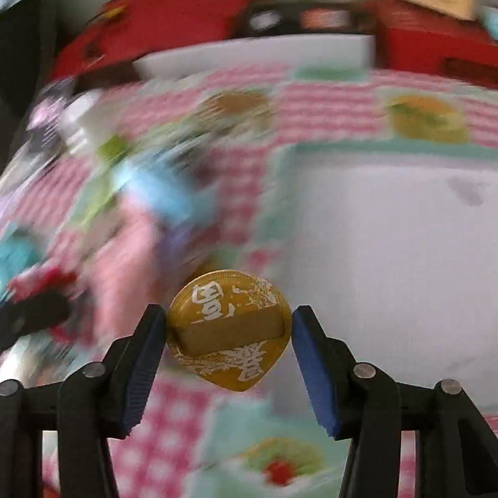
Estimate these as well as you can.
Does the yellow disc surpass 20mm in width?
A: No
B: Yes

B

